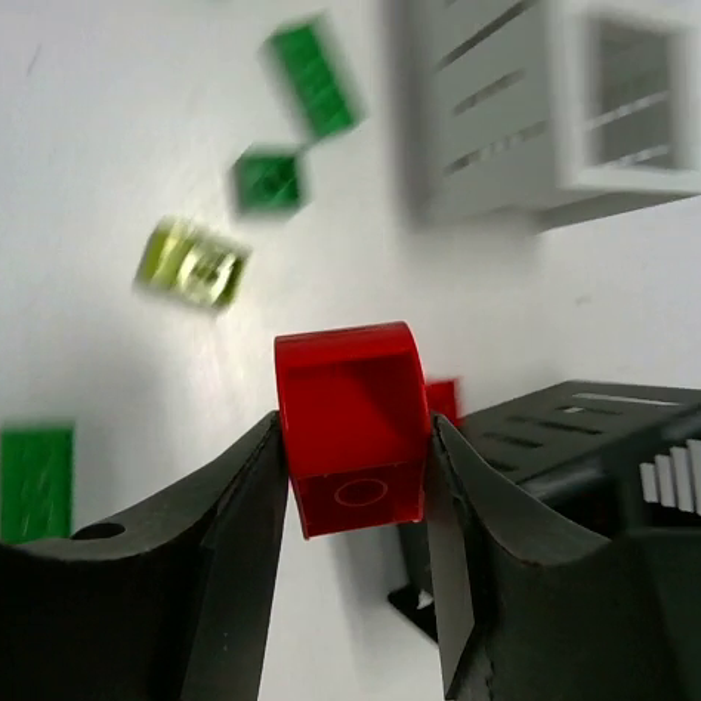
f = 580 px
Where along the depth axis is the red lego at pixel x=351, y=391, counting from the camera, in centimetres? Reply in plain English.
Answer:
Looking through the camera, the red lego at pixel x=351, y=391 is about 13 centimetres away.
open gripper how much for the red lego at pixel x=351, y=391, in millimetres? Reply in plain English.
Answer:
The red lego at pixel x=351, y=391 has a width of 32 millimetres.
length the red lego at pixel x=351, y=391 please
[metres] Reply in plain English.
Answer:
The span of the red lego at pixel x=351, y=391 along its longest direction is 0.05 metres.
